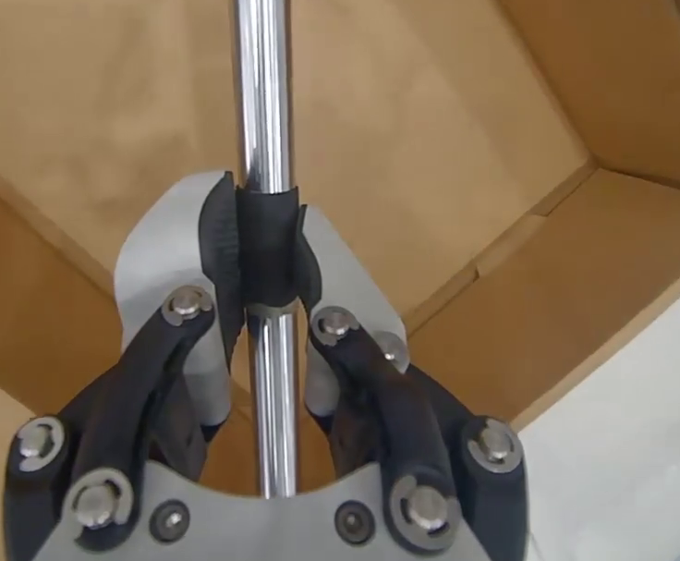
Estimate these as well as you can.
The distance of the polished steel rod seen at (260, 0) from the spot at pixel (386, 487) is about 106mm.
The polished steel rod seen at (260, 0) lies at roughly 100mm from the camera.
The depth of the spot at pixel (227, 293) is 111mm.
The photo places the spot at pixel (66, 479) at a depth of 67mm.
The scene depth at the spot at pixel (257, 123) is 112mm.
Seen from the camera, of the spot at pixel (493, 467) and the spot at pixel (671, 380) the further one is the spot at pixel (671, 380).
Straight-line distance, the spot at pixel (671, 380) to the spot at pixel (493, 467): 287mm.
